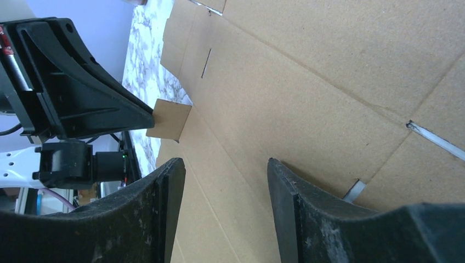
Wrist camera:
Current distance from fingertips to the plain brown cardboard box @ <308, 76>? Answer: 7.1 centimeters
